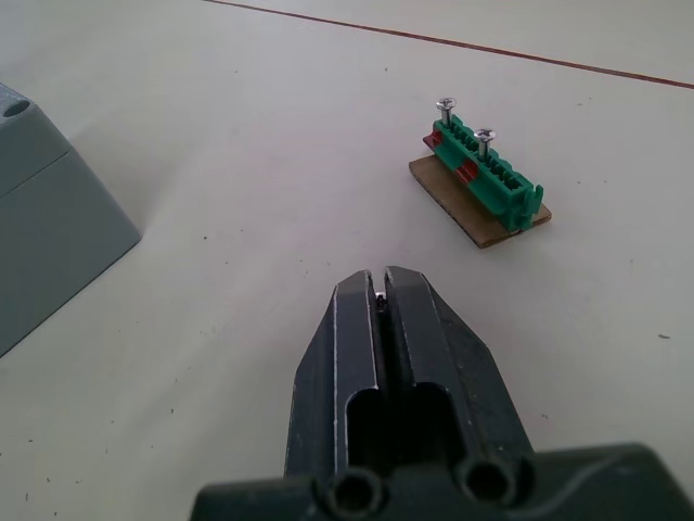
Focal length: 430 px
i need the depth for the spot at pixel column 188, row 488
Answer: around 9.2 centimetres
Could you estimate how far the spot at pixel column 7, row 499 is from the camera?
Answer: around 9.5 centimetres
Compute the depth of the spot at pixel column 193, row 256 in camera coordinates.
Answer: around 13.5 centimetres
Q: distance between the spot at pixel column 193, row 256 and the spot at pixel column 528, row 356?
Answer: around 10.1 centimetres
Distance of the spot at pixel column 675, row 382 from the lens?
Answer: around 9.5 centimetres
Work out how far the spot at pixel column 572, row 262 is from the camera's viewpoint.
Answer: around 11.7 centimetres
